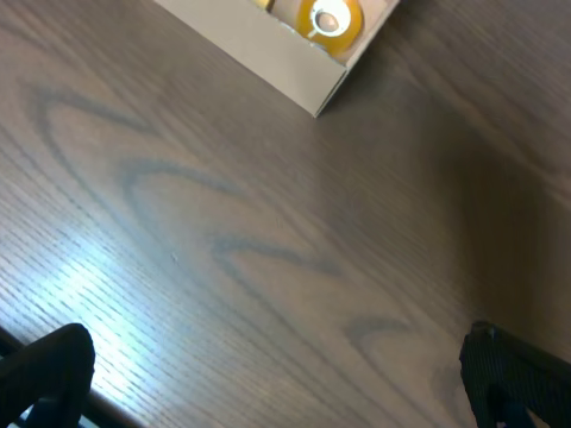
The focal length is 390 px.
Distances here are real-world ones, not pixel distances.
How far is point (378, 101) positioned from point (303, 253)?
152 mm

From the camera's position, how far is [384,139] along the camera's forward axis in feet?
1.14

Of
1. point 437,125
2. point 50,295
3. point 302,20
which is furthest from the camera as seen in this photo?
point 437,125

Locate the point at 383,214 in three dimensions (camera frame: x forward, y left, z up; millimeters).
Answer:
(344, -86, -1)

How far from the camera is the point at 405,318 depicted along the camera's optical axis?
34.1 centimetres

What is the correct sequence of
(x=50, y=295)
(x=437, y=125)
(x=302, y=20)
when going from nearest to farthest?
(x=50, y=295), (x=302, y=20), (x=437, y=125)

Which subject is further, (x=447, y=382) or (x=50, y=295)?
(x=447, y=382)

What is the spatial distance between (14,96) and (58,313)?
0.594 ft

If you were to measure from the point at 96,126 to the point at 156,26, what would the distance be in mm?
100

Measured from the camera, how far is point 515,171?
0.36m

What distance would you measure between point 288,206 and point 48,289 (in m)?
0.21

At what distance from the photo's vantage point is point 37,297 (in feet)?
0.99

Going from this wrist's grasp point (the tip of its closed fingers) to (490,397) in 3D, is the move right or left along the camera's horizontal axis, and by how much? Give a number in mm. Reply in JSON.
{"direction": "right", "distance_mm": 47}

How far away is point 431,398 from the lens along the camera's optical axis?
0.34m

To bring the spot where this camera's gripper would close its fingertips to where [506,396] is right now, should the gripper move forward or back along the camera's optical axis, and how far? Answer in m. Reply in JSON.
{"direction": "back", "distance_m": 0.017}

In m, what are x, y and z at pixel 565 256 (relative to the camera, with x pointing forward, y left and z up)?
(0.365, -0.260, -0.039)

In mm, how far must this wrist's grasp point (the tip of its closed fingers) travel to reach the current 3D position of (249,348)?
242

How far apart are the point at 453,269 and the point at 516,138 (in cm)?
13.7

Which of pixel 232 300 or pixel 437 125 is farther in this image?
pixel 437 125

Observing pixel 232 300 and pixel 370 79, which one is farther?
pixel 370 79

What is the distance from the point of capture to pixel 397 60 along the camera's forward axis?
35.4cm

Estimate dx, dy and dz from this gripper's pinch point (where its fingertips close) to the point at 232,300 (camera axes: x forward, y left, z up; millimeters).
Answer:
(227, 41, -38)

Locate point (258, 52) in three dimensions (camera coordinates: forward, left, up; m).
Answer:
(0.293, 0.020, 0.123)

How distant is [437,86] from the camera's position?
1.173 feet

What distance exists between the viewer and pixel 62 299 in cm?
30.4

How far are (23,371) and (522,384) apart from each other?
9.3 centimetres

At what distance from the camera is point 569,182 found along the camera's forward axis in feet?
1.21
